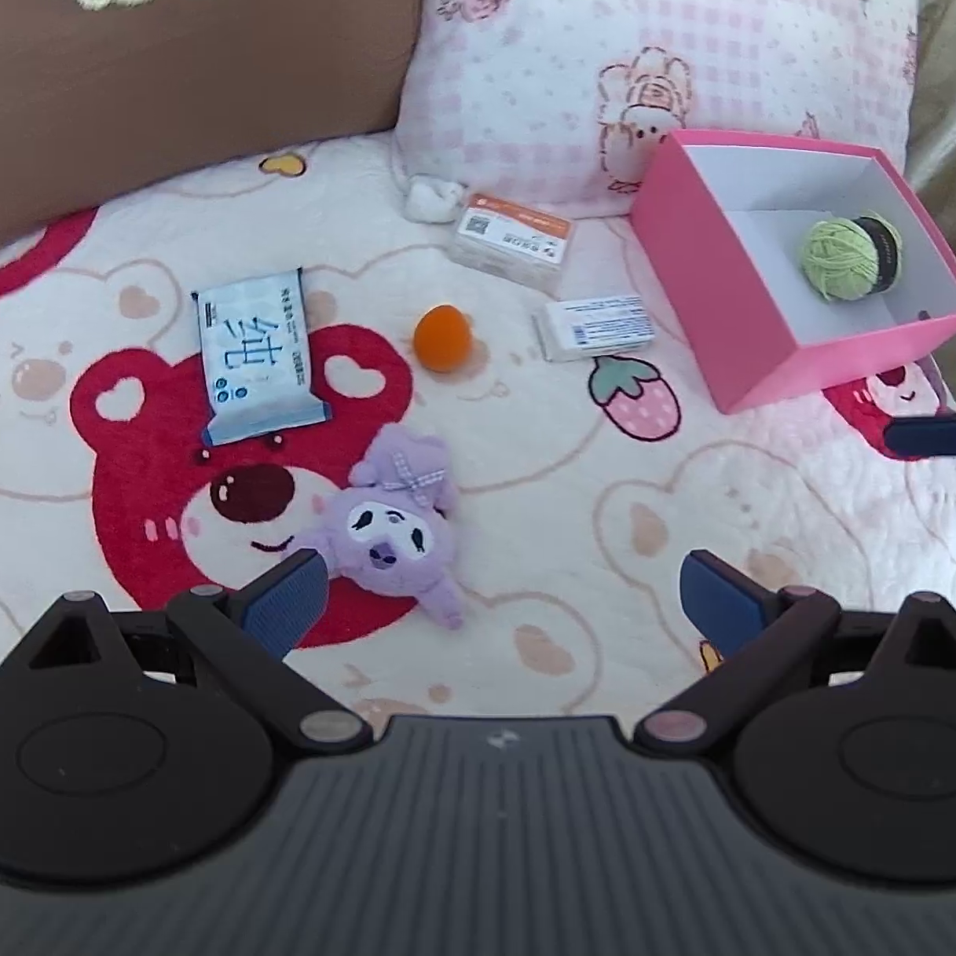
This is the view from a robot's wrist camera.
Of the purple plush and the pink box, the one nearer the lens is the purple plush.
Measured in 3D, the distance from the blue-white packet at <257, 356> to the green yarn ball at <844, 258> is 49.4 centimeters.
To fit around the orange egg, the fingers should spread 4.3 centimeters.
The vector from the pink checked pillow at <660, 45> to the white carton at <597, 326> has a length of 25.5 centimeters.
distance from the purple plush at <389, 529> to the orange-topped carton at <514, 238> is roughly 23.4 centimeters
